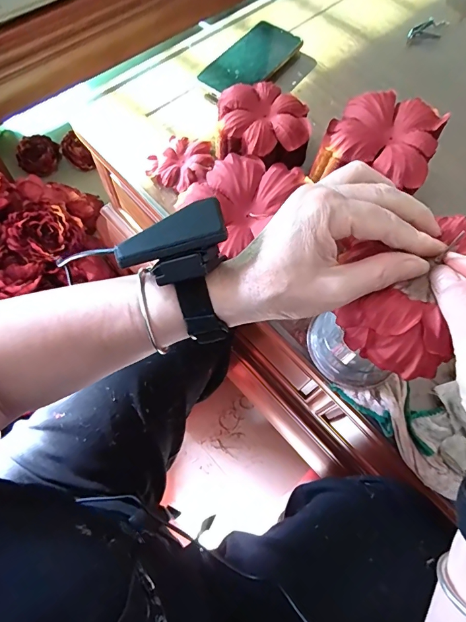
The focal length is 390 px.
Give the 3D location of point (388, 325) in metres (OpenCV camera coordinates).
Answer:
(0.097, 0.009, 0.244)

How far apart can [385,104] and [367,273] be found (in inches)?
10.19

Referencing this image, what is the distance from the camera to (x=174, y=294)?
0.254 meters

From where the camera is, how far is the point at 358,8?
0.596 metres

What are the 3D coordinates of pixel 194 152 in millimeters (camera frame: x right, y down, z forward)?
(-46, -188, 461)

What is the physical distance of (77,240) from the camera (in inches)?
30.07

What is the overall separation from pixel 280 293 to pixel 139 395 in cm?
24.7

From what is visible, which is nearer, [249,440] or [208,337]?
[208,337]

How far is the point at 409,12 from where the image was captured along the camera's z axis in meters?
0.597

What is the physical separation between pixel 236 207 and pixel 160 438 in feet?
0.894

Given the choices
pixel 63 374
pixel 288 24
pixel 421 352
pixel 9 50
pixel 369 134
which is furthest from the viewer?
pixel 9 50

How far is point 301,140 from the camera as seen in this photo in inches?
16.77

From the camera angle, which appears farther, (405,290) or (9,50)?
(9,50)

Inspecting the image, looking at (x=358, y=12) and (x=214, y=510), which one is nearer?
(x=358, y=12)

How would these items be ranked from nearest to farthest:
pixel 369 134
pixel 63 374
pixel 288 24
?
pixel 63 374 → pixel 369 134 → pixel 288 24

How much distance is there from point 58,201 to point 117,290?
1.944 ft

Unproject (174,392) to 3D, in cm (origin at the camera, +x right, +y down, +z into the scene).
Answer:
(-6.5, 9.0, 43.2)

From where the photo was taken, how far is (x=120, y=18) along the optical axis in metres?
0.841

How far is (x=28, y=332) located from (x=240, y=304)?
0.472 ft

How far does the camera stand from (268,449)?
839 millimetres

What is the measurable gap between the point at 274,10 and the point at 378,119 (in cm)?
32.1

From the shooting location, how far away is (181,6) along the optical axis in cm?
93.6

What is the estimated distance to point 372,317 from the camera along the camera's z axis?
249 mm
